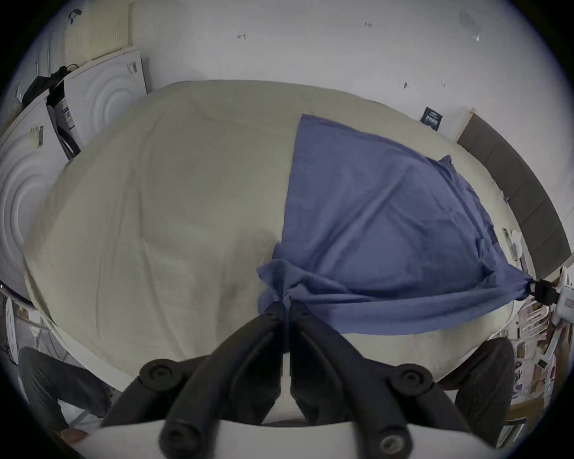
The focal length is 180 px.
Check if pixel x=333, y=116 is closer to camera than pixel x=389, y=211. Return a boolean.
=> false
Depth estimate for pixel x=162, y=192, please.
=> 223 millimeters
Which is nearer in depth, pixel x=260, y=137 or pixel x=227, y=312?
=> pixel x=227, y=312
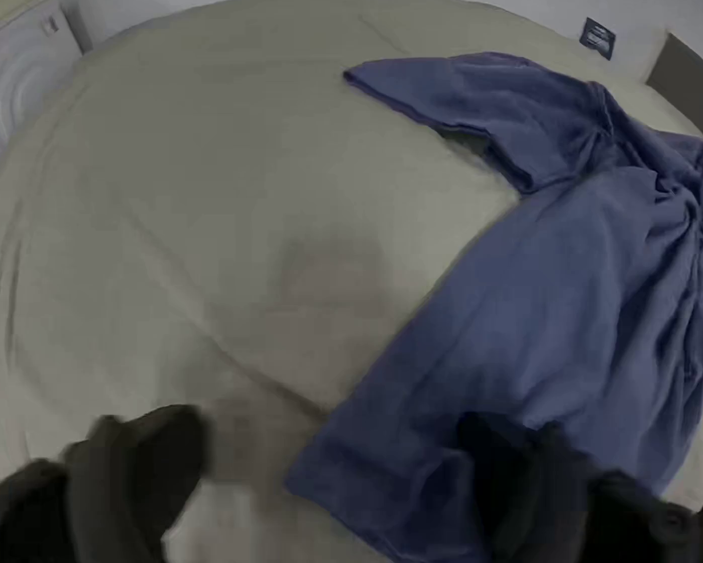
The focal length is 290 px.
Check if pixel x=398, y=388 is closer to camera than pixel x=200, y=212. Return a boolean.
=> true
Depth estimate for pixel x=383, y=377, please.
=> 101 millimeters
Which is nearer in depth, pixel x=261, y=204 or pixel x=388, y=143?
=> pixel x=261, y=204
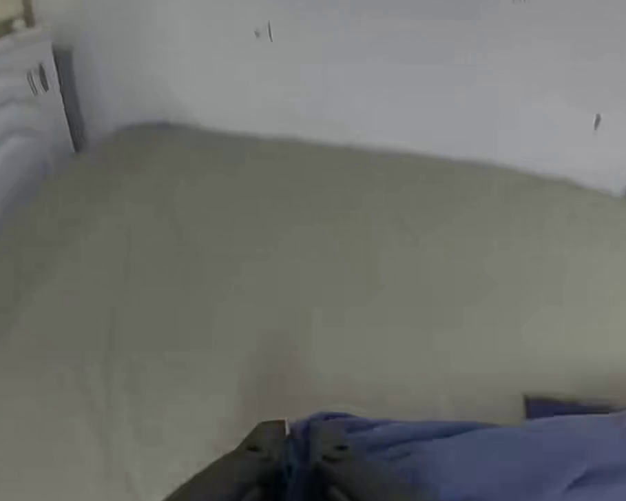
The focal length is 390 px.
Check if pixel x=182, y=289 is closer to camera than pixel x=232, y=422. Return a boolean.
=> false
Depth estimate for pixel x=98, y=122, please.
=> 1109 millimeters
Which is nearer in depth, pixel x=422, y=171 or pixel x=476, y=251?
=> pixel x=476, y=251
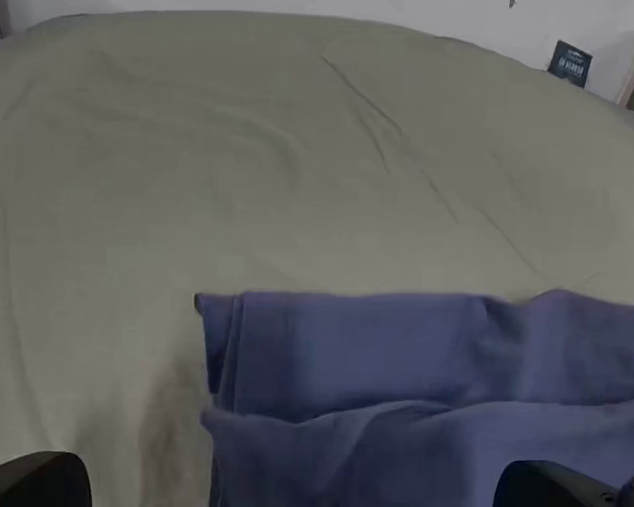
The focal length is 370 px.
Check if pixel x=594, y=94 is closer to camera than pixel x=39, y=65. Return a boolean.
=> false
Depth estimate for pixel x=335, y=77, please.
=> 472 millimeters
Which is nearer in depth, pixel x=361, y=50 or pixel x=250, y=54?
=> pixel x=250, y=54
